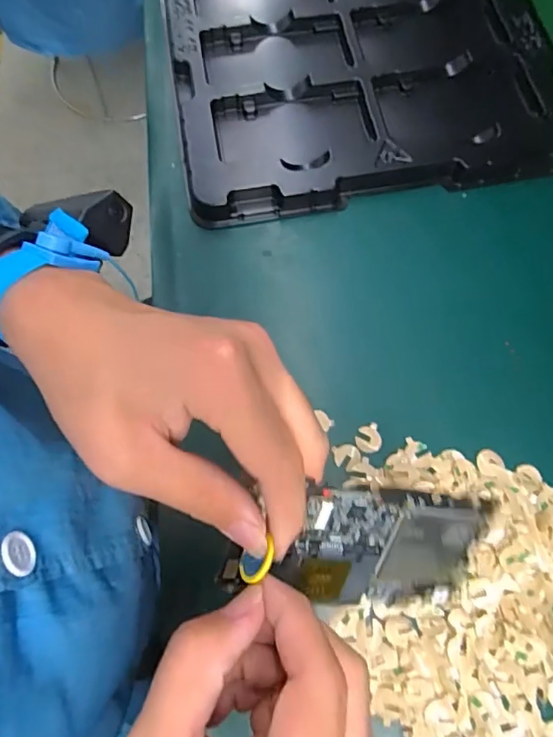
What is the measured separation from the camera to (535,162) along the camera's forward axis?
420 millimetres

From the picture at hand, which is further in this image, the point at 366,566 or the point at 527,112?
the point at 527,112

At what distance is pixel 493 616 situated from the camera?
0.328 metres

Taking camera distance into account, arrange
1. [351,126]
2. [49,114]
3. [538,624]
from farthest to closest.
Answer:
[49,114] → [351,126] → [538,624]

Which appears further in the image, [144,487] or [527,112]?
[527,112]

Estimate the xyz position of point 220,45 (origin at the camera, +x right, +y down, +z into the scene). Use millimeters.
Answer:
(-52, -299, 463)

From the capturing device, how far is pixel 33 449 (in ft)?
0.856

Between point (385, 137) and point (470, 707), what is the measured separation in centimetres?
39.8

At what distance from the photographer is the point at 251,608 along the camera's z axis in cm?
20.2

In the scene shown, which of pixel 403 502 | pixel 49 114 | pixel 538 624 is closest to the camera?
pixel 403 502

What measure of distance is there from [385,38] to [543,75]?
0.469 ft

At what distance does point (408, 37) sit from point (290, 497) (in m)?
0.457

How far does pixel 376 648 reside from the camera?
329 mm

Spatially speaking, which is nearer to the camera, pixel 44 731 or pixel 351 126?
pixel 44 731

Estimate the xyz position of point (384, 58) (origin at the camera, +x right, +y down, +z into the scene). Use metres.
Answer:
(0.096, -0.278, 0.451)

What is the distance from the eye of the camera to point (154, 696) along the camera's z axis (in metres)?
0.187

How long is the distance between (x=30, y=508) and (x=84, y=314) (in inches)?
4.12

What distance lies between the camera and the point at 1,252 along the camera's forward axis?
24.8 cm

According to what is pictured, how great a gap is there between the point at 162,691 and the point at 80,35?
1.261 m

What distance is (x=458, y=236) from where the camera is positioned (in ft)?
1.359

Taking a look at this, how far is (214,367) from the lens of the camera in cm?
18.6

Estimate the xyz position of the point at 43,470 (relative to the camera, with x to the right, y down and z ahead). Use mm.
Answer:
(-118, 50, 269)

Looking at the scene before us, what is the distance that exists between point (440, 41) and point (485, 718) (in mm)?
514
